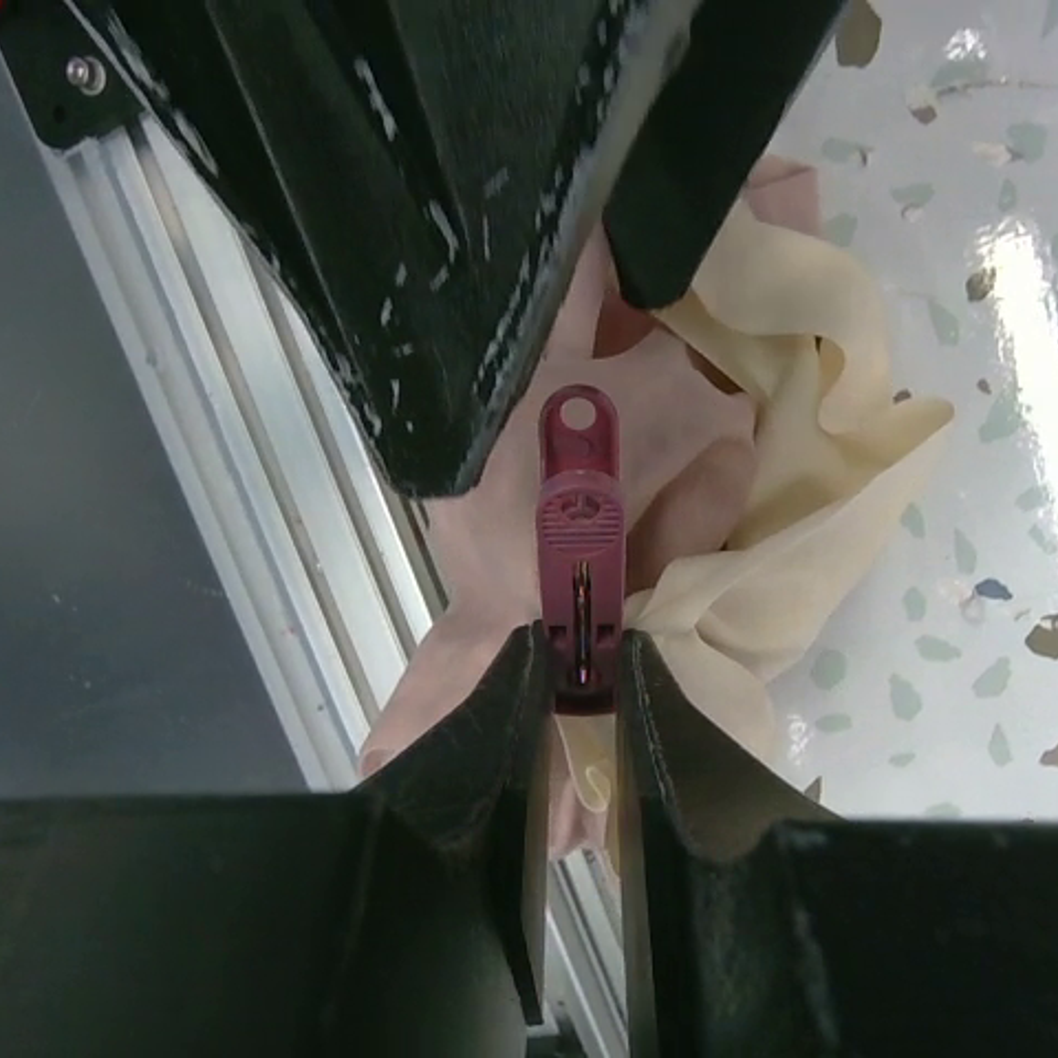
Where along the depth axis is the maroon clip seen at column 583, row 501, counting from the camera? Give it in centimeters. Approx. 13.2cm.
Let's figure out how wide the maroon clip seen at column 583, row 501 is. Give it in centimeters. Approx. 1.3cm.
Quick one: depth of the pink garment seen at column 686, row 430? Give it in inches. Approx. 6.8in.
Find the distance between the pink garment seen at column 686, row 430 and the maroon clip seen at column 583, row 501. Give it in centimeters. Approx. 4.9cm.
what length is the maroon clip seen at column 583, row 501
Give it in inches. Approx. 2.0in.
